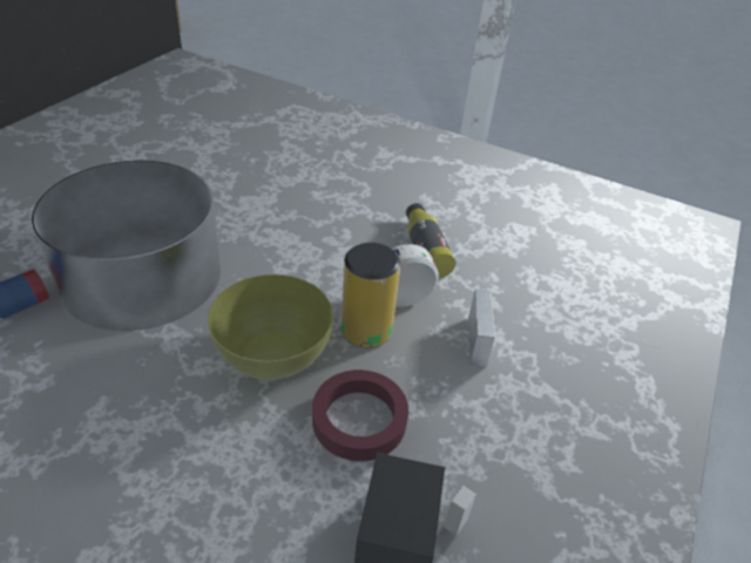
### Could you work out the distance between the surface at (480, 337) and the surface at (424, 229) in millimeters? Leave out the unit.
222

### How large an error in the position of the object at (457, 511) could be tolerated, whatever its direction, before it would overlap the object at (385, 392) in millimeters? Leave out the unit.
91

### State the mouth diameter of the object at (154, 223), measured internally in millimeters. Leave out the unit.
208

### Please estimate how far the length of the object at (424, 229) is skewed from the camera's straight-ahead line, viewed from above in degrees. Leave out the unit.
16

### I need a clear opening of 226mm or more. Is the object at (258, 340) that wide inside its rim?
No.

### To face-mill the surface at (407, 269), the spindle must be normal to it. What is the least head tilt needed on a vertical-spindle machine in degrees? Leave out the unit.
89

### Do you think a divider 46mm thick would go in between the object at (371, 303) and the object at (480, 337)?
Yes.

